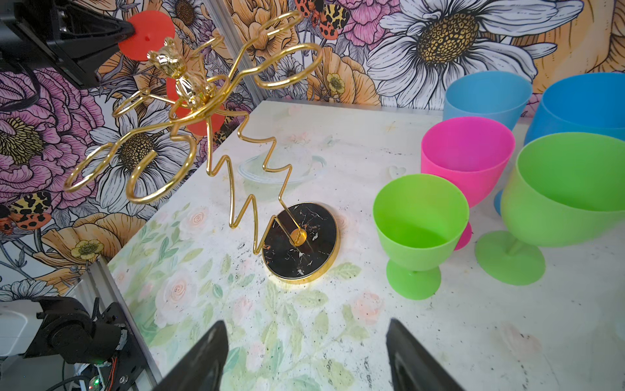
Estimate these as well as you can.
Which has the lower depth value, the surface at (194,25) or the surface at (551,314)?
Closer: the surface at (551,314)
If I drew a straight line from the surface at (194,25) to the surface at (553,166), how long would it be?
Around 86.1cm.
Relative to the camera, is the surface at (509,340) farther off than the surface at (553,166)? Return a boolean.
True
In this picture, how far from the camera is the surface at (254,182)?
Estimated at 58.7cm.
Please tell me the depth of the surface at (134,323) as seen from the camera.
It's roughly 46.4cm from the lens.
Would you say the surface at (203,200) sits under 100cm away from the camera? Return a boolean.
True
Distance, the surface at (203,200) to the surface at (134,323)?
They're about 29.9cm apart.
